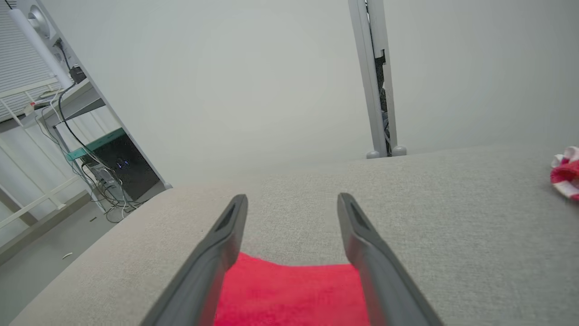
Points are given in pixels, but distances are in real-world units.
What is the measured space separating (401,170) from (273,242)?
0.714ft

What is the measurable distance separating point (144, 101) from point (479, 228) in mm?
988

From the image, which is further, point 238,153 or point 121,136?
point 121,136

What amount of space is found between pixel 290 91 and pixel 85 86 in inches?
33.33

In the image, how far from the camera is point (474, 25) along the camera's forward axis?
44.1 cm

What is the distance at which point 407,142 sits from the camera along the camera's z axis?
2.040ft

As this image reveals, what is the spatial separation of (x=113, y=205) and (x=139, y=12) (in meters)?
1.36

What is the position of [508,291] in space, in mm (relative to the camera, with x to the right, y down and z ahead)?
(166, 98, 158)

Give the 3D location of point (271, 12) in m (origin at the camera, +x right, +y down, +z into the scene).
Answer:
(-0.041, -0.376, 0.554)

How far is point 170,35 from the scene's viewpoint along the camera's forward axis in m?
0.66

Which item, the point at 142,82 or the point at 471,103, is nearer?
the point at 471,103

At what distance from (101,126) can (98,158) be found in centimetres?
103.6

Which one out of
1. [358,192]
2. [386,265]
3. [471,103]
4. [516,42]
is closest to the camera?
[386,265]

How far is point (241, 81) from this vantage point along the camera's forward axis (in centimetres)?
67.7

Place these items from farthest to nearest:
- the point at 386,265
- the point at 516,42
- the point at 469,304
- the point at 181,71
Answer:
1. the point at 181,71
2. the point at 516,42
3. the point at 469,304
4. the point at 386,265

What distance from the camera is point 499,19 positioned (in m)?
0.42

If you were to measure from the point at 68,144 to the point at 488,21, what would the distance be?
6.851ft

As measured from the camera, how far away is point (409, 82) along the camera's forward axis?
54.4cm

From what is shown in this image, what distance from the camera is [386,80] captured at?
0.56m

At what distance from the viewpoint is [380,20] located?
49.9 cm

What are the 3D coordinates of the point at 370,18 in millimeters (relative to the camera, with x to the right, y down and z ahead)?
(190, -332, 506)

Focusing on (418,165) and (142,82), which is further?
(142,82)

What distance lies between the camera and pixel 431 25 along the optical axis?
0.47 meters
